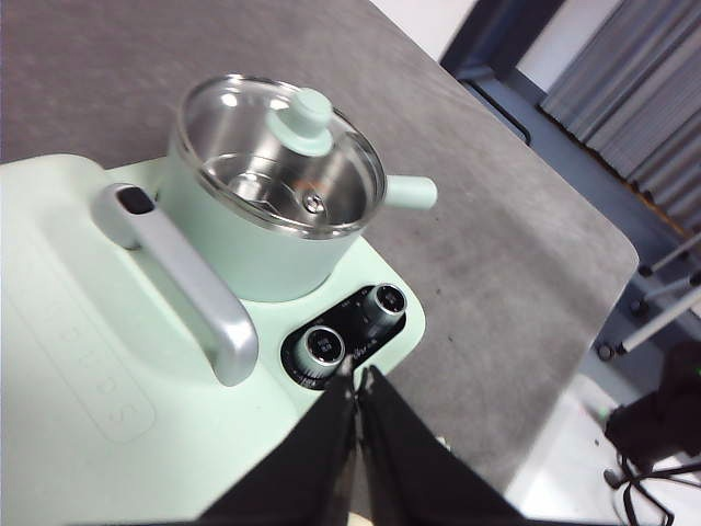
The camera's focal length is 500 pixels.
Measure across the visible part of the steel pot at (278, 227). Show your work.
Physical size ≈ 15.6 cm
Opposite edges: (201, 83), (344, 250)
Apparent size = √((344 - 201)² + (250 - 83)²) = 220 px
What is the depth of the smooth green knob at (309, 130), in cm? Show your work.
Physical size ≈ 4.1 cm
Opposite edges: (290, 101), (325, 154)
Apparent size = √((325 - 290)² + (154 - 101)²) = 64 px
Distance = focal length · physical size / apparent size = 500 · 4.1 / 64 = 32.0 cm
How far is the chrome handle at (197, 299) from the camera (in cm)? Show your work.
Physical size ≈ 13.8 cm
Opposite edges: (108, 186), (252, 370)
Apparent size = √((252 - 108)² + (370 - 186)²) = 234 px
Distance = focal length · physical size / apparent size = 500 · 13.8 / 234 = 29.5 cm
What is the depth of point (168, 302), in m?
0.304
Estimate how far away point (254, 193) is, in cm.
34.9
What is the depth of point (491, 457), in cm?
45.6
